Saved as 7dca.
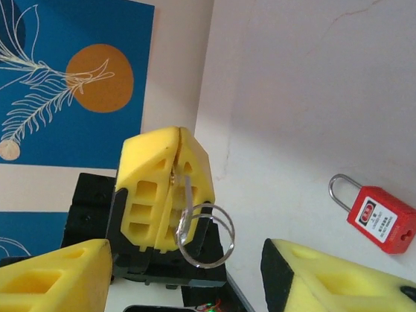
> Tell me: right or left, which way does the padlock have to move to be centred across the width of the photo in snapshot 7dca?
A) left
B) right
A
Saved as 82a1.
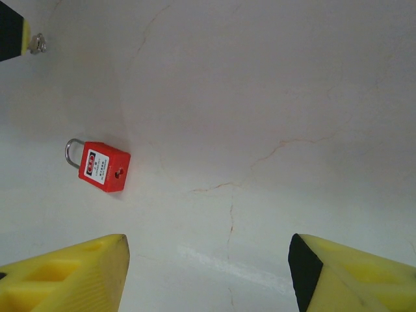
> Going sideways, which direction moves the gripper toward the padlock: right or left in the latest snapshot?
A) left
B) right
A
